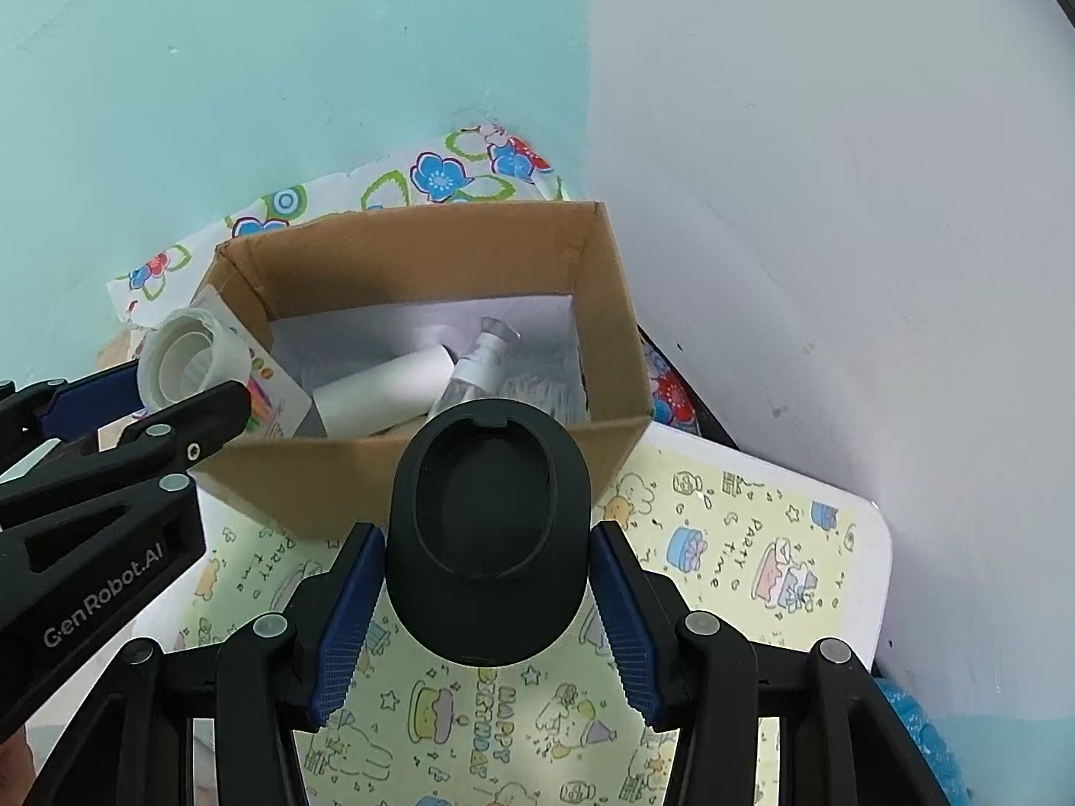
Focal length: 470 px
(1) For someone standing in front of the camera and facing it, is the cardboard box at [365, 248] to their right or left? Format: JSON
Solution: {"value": "right"}
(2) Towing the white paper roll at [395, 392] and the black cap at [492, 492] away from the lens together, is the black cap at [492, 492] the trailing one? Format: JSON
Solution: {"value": "yes"}
